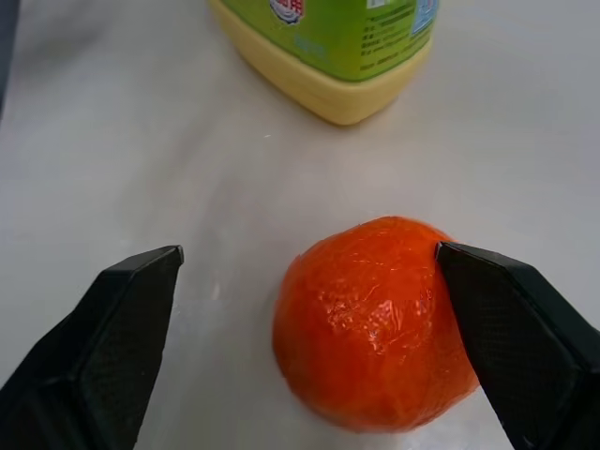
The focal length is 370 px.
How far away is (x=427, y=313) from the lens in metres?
0.093

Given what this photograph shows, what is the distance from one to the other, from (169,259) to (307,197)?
0.099 meters

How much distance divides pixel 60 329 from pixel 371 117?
17.6 centimetres

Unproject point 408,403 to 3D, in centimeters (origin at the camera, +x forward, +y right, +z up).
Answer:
(9.1, 2.8, -4.4)

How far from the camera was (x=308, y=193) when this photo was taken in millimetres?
183

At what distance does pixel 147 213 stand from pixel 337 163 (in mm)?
98

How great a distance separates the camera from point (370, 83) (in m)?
0.163

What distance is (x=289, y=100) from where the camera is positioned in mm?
207

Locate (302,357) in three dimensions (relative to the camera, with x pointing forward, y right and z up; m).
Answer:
(0.098, 0.002, -0.035)

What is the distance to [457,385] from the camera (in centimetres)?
9.5

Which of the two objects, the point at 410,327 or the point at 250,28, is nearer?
the point at 410,327

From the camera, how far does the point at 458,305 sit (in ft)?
0.285

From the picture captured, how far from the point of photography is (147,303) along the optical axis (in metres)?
0.077

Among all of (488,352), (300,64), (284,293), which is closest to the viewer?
(488,352)

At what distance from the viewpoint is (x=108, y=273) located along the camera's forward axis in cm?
7.3

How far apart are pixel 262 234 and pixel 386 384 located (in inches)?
3.95

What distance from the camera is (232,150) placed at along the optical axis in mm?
198

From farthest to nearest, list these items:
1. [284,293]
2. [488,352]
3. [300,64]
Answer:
1. [300,64]
2. [284,293]
3. [488,352]

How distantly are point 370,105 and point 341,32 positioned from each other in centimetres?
4.1

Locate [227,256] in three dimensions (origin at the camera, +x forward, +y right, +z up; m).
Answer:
(0.170, -0.031, -0.015)

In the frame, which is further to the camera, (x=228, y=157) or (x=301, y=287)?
(x=228, y=157)

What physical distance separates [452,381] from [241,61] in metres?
0.201

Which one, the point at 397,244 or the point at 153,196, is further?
the point at 153,196
